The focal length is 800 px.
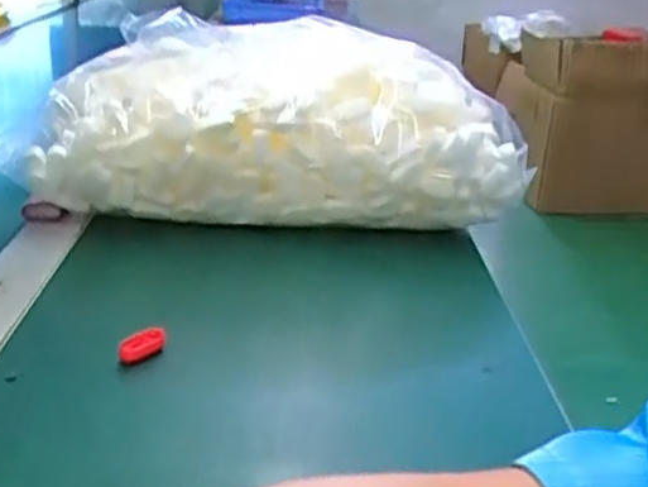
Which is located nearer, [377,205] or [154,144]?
[154,144]

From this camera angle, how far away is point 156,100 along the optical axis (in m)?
0.637

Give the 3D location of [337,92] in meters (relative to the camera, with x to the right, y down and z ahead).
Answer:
(0.012, -0.128, 0.683)

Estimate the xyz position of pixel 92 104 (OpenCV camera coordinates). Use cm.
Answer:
(-18.9, -11.4, 64.7)

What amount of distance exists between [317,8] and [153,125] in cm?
165.8

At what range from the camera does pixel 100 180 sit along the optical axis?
0.652 metres

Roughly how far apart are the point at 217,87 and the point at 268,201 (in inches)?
4.09

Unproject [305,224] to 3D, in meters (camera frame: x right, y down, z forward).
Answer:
(-0.017, -0.017, 0.698)

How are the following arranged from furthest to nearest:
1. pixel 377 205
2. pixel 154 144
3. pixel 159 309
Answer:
1. pixel 377 205
2. pixel 154 144
3. pixel 159 309

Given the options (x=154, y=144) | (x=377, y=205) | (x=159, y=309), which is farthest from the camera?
(x=377, y=205)

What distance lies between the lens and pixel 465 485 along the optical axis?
282 millimetres

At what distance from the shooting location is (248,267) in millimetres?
643

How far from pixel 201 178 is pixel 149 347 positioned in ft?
0.668

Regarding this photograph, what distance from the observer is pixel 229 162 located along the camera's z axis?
656mm

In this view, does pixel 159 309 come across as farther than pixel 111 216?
No

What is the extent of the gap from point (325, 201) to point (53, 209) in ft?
0.775

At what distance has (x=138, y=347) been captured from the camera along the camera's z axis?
19.46 inches

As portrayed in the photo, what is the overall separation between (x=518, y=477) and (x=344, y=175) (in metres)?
0.414

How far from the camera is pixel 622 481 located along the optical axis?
29.3 centimetres

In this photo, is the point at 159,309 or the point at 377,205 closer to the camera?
the point at 159,309

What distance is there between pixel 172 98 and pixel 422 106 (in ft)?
0.702

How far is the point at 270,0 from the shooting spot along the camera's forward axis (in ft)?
7.294

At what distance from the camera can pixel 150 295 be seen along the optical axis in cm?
58.8
